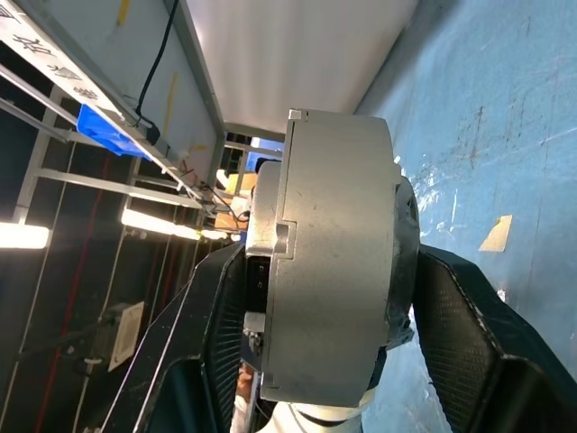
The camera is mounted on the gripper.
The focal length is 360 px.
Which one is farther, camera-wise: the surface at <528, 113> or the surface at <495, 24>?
The surface at <495, 24>.
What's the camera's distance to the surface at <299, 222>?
0.081 m.
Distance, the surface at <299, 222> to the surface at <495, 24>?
0.326 m.
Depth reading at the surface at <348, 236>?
0.079 m.
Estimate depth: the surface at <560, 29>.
0.218 m.
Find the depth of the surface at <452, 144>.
0.329 m.
